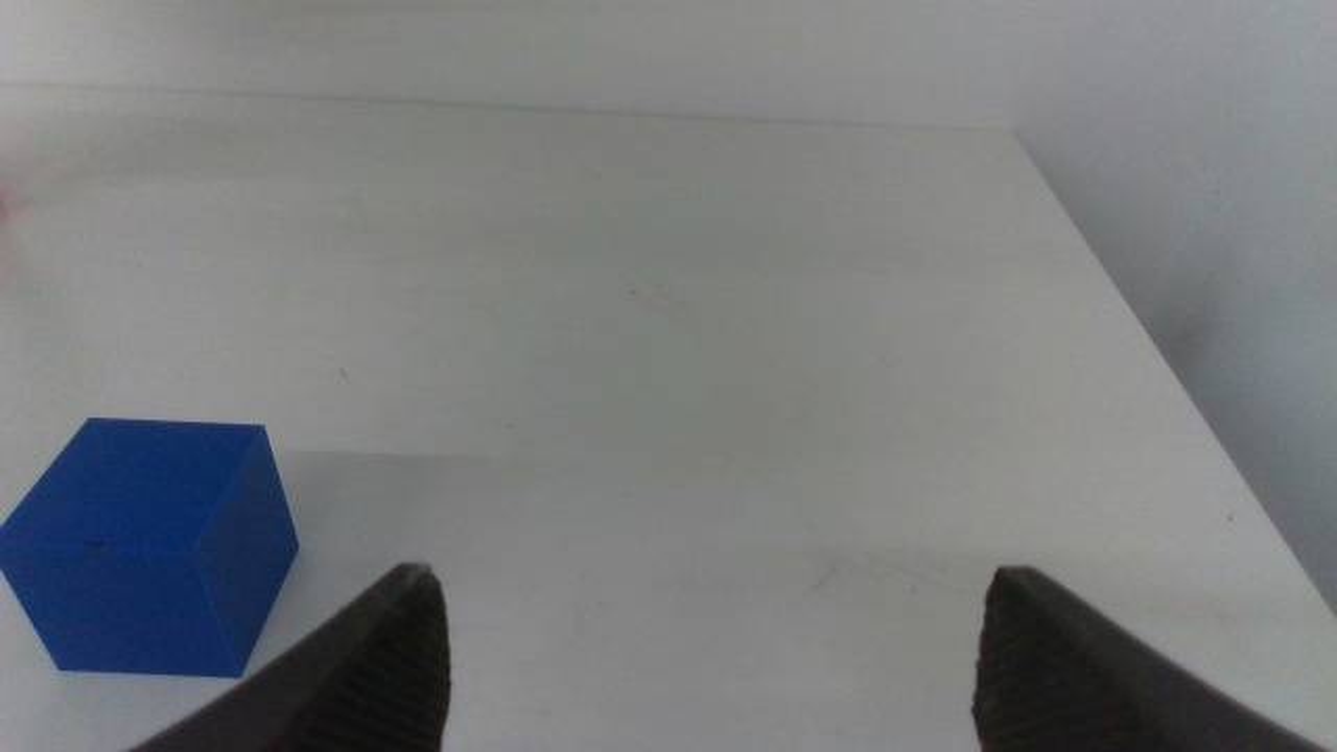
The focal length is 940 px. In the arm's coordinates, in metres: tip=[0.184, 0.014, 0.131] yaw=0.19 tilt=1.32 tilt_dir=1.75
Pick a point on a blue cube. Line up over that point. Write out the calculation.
Blue cube: at (153, 548)
Where the gripper would land: below the picture
Offset right in the picture ≈ -0.131 m
Offset up in the picture ≈ 0.090 m
Picture right, in the arm's axes = (cos(yaw), sin(yaw)) = (cos(0.19), sin(0.19)) = (0.982, 0.189)
Picture up, in the arm's axes = (-sin(yaw), cos(yaw)) = (-0.189, 0.982)
Move = offset right × picture right + offset up × picture up = -0.131 × (0.982, 0.189) + 0.090 × (-0.189, 0.982) = (-0.146, 0.064) m
Goal = tip + move = (0.184, 0.014) + (-0.146, 0.064) = (0.038, 0.078) m
Distance to move = √((-0.146)² + 0.064²) = 0.159 m
Lined up before the move (within 0.02 m)? 0.159 ≥ 0.02, so no
